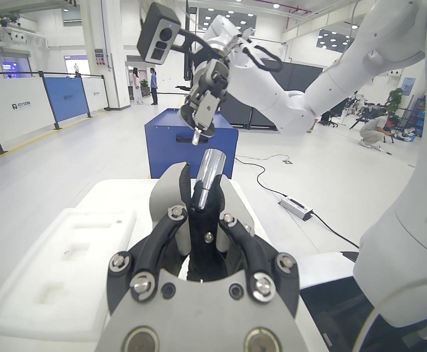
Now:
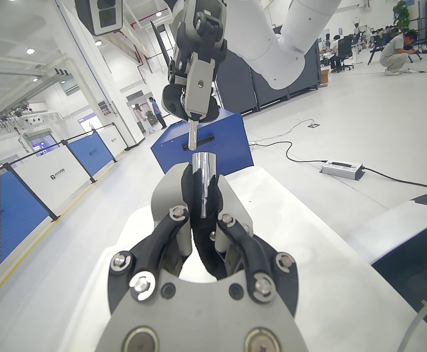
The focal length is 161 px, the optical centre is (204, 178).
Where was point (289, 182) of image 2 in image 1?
[251, 203]
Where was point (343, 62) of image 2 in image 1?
[330, 118]
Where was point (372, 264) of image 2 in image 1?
hidden
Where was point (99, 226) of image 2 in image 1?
[48, 179]
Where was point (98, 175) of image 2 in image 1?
[64, 123]
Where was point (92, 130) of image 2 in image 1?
[75, 73]
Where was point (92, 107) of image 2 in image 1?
[87, 50]
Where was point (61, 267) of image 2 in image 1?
out of view
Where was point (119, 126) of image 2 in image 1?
[108, 82]
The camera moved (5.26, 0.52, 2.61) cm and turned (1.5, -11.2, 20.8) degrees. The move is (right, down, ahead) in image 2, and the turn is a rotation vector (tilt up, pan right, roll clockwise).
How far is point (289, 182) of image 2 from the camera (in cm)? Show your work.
Same point in image 1: (251, 203)
Lens distortion: small
With the camera's turn undone = (251, 203) rotated by (-1.5, 11.2, -20.8) degrees = (295, 184)
Parallax in x = 295 - 289 = 6 px, too small to triangulate
Estimated depth ~ 142.8 cm
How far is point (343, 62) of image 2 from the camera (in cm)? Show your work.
Same point in image 1: (330, 118)
Lens distortion: too large to triangulate
Estimated depth ~ 470.5 cm
